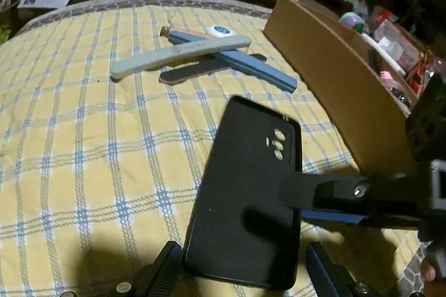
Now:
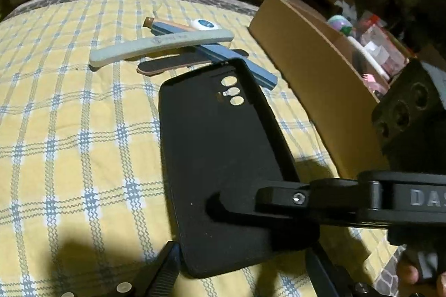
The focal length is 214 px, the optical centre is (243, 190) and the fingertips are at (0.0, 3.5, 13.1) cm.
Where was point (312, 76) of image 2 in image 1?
[331, 77]
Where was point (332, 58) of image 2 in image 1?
[348, 59]
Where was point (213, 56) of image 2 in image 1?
[232, 62]
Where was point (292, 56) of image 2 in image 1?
[309, 58]
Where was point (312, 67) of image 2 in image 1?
[330, 68]
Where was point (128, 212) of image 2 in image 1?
[160, 219]
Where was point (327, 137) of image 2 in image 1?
[348, 137]
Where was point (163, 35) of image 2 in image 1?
[181, 44]
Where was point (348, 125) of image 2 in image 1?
[369, 125]
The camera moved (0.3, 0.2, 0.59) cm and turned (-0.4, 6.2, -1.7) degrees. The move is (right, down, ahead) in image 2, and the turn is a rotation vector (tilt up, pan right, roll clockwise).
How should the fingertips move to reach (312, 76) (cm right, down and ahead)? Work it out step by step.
Same point in image 1: (331, 77)
Lens distortion: too large to triangulate
Depth by eye ≈ 23.5 cm
Right of the camera ≈ 8.8 cm
Down from the camera ≈ -14.6 cm
From the fingertips = (right, down, depth) − fingertips = (8.8, -14.6, 23.5) − (0.0, 3.5, 13.1) = (8.8, -18.1, 10.4) cm
If I closed now, would that point be between the fingertips? no
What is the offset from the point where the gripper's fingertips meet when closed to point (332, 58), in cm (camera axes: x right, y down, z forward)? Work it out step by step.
Same point in image 1: (348, 59)
Lens distortion: too large to triangulate
Depth by eye ≈ 20.4 cm
Right of the camera ≈ 10.5 cm
Down from the camera ≈ -15.7 cm
From the fingertips = (right, down, depth) − fingertips = (10.5, -15.7, 20.4) − (0.0, 3.5, 13.1) = (10.5, -19.2, 7.3) cm
If I closed now, would that point be between the fingertips? no
